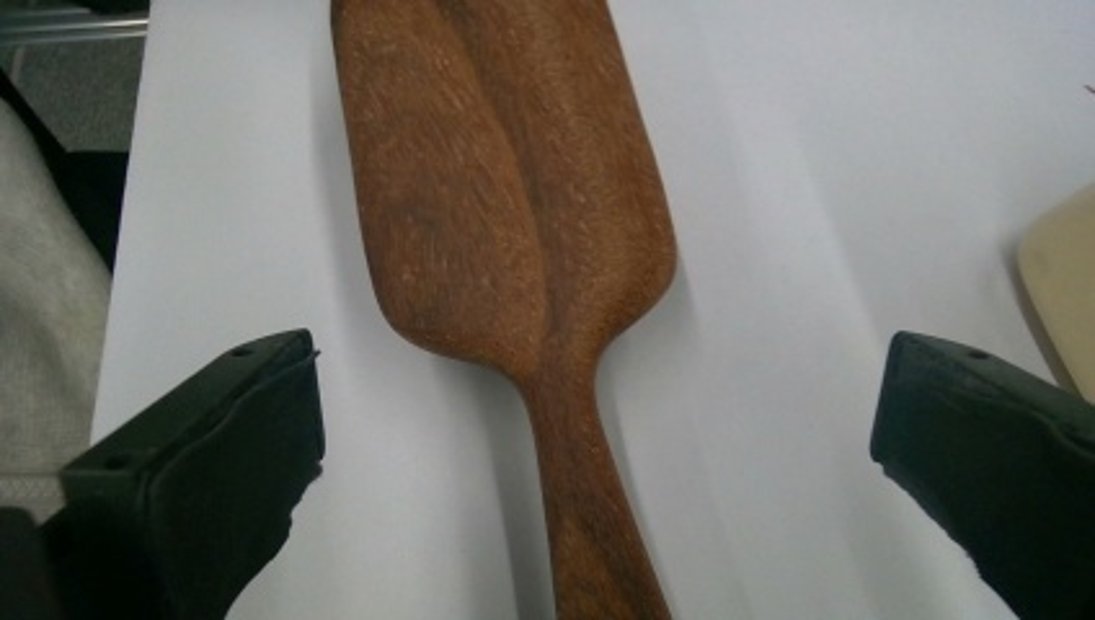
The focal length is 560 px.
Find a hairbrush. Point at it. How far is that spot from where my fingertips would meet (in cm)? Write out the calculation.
Where the fingertips would meet: at (590, 342), depth ≈ 11.2 cm
Hairbrush: at (517, 205), depth ≈ 14.1 cm
Forward = object depth − fingertip depth = 14.1 − 11.2 = 2.9 cm
Right of the fingertips ≈ -1.6 cm
Down from the fingertips ≈ -3.3 cm
Straight-line distance = √(forward² + right² + down²) = √(2.9² + (-1.6)² + (-3.3)²) = 4.7 cm
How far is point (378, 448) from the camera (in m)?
0.160
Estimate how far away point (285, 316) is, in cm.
17.3
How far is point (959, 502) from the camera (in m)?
0.075
